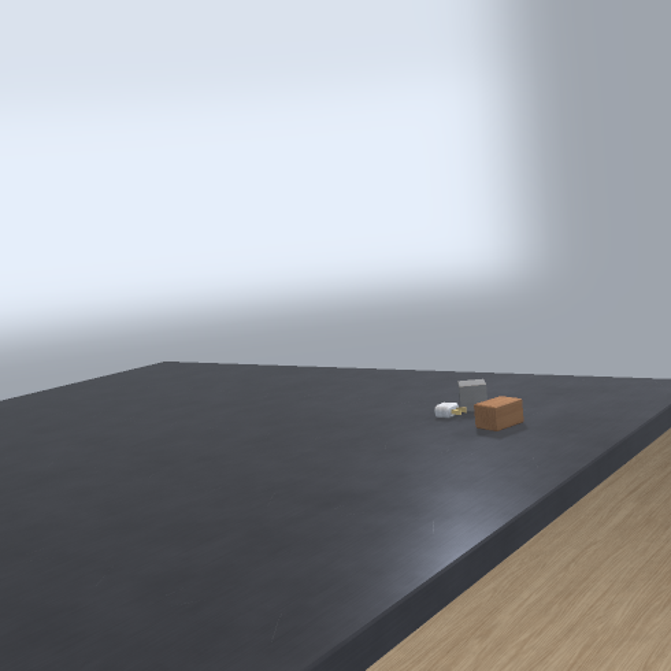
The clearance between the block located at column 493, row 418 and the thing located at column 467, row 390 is 5.6 cm.
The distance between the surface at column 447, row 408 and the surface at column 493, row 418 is 9.9 cm.
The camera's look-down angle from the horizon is 7°.
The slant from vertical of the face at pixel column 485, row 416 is 0°.
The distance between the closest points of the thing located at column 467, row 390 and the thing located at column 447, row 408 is 0.6 cm.
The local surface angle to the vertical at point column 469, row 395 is 0°.
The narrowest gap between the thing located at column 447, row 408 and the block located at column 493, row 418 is 5.1 cm.
